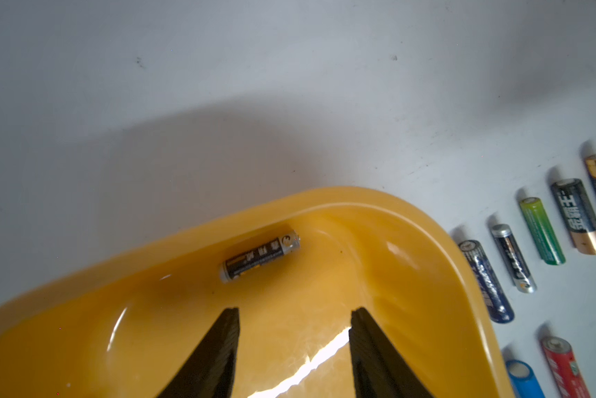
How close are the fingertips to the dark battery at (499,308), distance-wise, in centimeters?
13.7
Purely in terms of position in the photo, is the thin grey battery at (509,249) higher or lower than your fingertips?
higher
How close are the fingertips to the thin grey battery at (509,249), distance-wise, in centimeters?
14.8
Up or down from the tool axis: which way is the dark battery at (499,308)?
down
